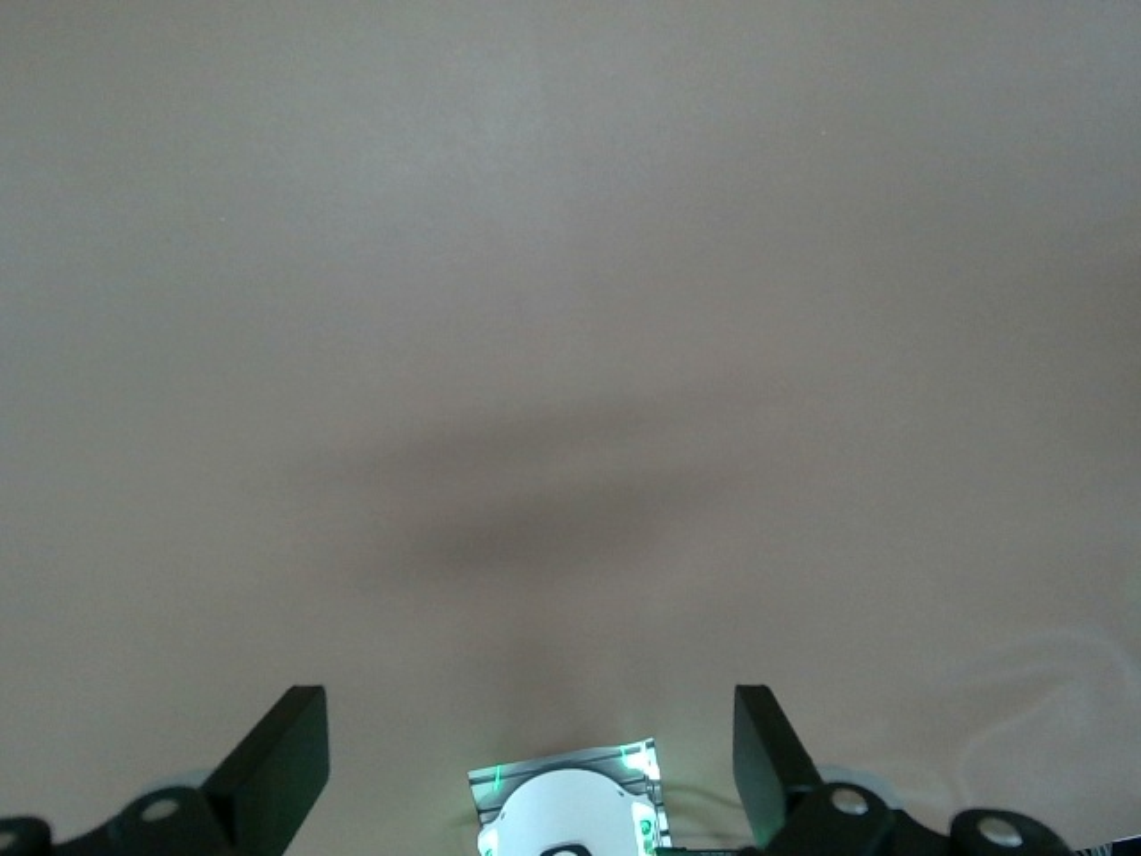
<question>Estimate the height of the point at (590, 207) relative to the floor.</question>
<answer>Approximately 0.0 in</answer>
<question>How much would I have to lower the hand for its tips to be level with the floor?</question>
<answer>Approximately 17.7 in</answer>
